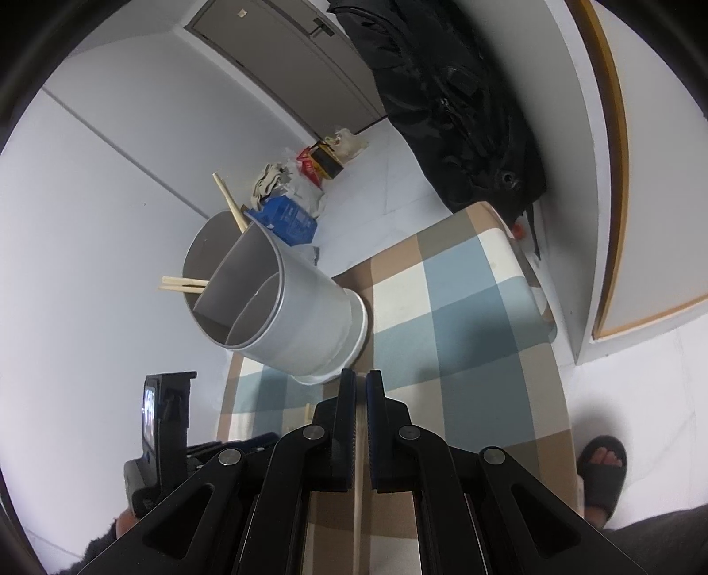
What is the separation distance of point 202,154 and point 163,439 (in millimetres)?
1691

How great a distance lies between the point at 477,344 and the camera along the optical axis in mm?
193

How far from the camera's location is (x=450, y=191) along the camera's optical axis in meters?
0.347

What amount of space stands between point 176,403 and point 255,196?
145.0cm

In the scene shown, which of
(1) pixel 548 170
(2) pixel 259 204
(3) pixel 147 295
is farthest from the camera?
(2) pixel 259 204

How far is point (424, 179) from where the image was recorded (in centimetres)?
109.8

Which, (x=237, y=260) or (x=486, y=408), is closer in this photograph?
(x=486, y=408)

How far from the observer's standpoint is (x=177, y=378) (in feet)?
0.514

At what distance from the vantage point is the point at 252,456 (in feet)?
0.229

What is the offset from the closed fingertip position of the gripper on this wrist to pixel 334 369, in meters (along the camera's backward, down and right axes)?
(-0.126, 0.023, -0.027)

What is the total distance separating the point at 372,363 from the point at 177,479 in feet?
0.647

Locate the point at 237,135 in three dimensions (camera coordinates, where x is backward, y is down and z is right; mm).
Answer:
(-1491, -1205, -869)

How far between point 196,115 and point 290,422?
193.3cm

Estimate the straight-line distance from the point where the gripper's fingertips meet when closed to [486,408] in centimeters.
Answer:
9.7

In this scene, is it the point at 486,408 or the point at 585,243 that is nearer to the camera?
the point at 486,408

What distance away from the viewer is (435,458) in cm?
6.5

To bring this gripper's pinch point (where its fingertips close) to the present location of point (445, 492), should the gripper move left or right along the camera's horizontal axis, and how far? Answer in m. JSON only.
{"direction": "right", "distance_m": 0.019}

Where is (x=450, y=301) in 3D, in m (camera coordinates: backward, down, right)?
(-0.229, -0.005, 0.077)

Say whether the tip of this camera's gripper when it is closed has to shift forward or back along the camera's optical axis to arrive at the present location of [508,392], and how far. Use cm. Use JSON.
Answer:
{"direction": "forward", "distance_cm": 3.1}

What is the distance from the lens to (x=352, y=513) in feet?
0.586

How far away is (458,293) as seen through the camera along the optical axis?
227 millimetres

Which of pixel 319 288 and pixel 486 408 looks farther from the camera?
pixel 319 288

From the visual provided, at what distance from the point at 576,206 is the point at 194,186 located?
1570 mm

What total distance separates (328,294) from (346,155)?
185.2cm

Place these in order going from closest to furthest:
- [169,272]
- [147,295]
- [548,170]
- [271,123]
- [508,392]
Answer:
[508,392]
[548,170]
[147,295]
[169,272]
[271,123]

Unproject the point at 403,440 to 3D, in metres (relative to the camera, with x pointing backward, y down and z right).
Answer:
(-0.074, 0.039, 0.012)

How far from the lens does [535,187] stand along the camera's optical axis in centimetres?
29.5
